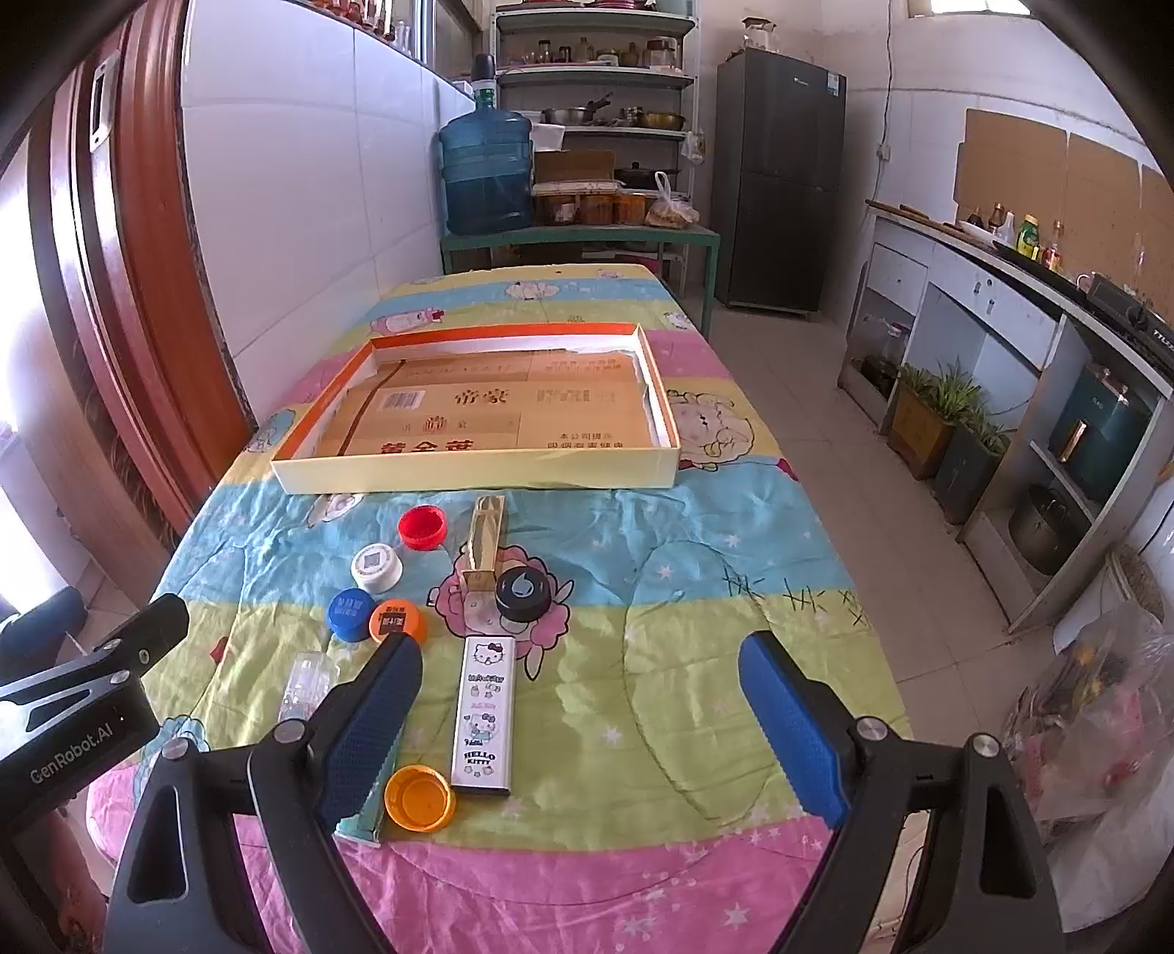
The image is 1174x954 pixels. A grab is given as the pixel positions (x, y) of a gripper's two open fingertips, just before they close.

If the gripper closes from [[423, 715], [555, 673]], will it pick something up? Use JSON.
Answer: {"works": true}

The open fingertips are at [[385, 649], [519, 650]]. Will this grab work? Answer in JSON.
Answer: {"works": false, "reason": "off_balance"}

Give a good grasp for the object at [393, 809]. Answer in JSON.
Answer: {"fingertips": [[434, 719], [543, 769]]}

